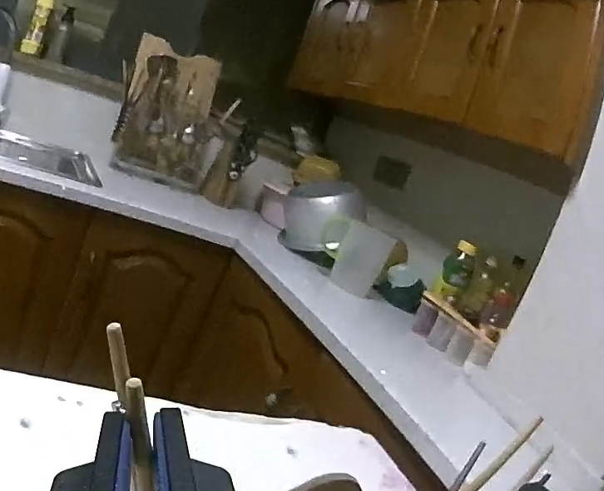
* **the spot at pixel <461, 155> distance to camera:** 1473 millimeters
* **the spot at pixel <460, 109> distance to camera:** 1126 millimeters
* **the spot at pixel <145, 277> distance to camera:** 1177 millimeters
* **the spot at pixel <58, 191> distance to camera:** 1010 millimeters
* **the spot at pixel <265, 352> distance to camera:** 1017 millimeters
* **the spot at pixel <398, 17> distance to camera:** 1388 millimeters
